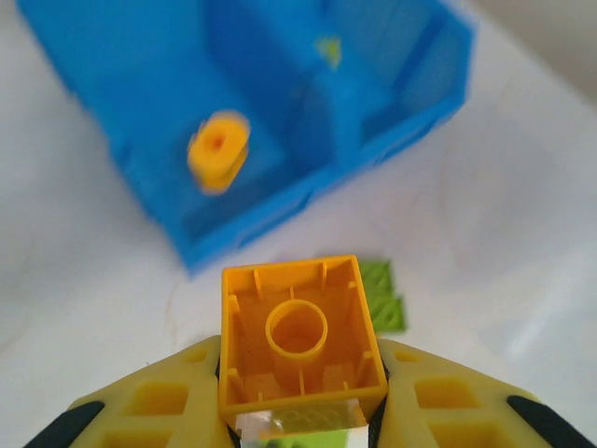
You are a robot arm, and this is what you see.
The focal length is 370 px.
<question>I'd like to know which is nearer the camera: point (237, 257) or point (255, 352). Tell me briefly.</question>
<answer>Looking at point (237, 257) and point (255, 352), what sits nearer the lens is point (255, 352).</answer>
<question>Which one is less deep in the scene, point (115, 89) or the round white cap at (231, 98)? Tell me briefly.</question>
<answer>The camera can't see the round white cap from here.</answer>
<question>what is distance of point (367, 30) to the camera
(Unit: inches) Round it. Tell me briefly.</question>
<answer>Seen from the camera, point (367, 30) lies at a depth of 16 in.</answer>
